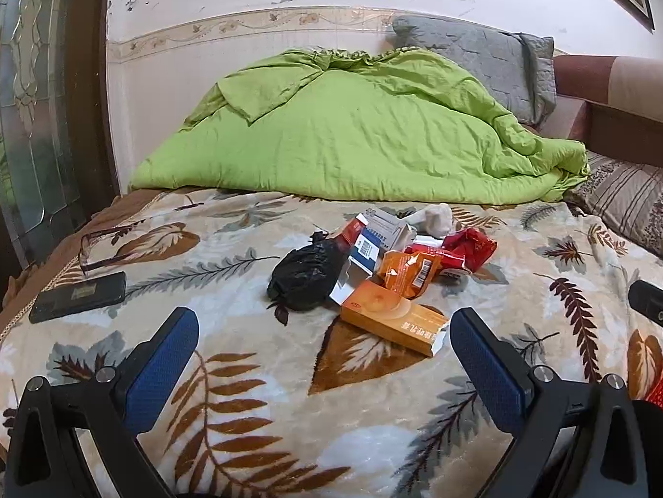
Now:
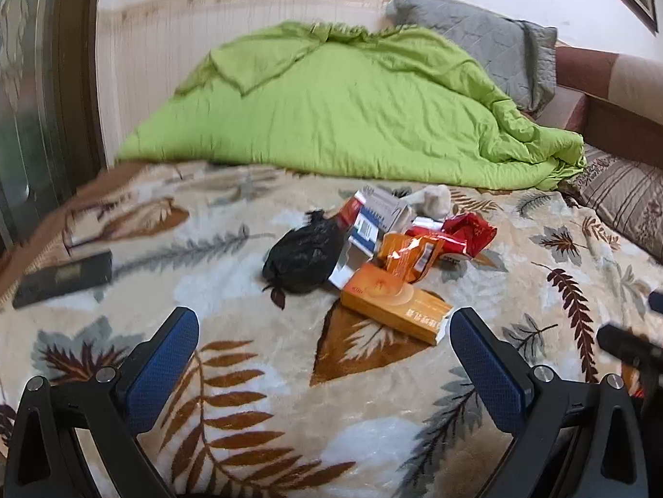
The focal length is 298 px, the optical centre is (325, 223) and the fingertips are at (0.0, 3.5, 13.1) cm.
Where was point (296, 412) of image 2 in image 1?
[294, 418]
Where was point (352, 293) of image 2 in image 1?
[350, 308]
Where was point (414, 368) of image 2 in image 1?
[410, 378]
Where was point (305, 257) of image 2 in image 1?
[305, 275]
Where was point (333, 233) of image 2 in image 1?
[333, 252]
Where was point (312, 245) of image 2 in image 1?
[312, 264]
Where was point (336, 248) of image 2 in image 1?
[336, 267]
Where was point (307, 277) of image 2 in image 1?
[308, 295]
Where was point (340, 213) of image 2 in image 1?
[341, 234]
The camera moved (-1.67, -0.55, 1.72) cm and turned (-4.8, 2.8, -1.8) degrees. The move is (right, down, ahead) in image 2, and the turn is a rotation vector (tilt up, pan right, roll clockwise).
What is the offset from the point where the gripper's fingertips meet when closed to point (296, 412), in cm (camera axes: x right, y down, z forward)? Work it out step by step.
Match in image 1: (294, 418)
Lens distortion: too large to triangulate
Depth by eye ≈ 18.7 cm
Right of the camera ≈ -2.2 cm
Down from the camera ≈ 13.9 cm
From the fingertips = (right, down, depth) - fingertips = (-2.2, 13.9, 18.7) - (0.0, 3.5, 13.1) = (-2.2, 10.4, 5.6) cm
Between the fingers? no
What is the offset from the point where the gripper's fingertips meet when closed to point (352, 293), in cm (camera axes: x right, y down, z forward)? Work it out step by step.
Match in image 1: (350, 308)
Lens distortion: small
With the camera's turn undone = (350, 308) rotated by (4.8, -2.8, 1.8) degrees = (333, 282)
Shift in x = 333 - 352 = -19 px
Pixels from centre = 333 - 325 = 8 px
Depth = (focal length × move right - pixels from centre × move ahead) / shift = (298 × (-1.67) - 8 × 1.72) / (-19) = (-497.66 - 13.76) / (-19) = -511.42 / (-19) = 26.9 cm
Right of the camera = (x - centre x) × depth / focal length = (352 - 325) × 26.9 / 298 = 2.4 cm
Down from the camera = (y - centre y) × depth / focal length = (293 - 223) × 26.9 / 298 = 6.3 cm
From the fingertips = (right, down, depth) - fingertips = (2.4, 6.3, 26.9) - (0.0, 3.5, 13.1) = (2.4, 2.8, 13.8) cm
Between the fingers? no
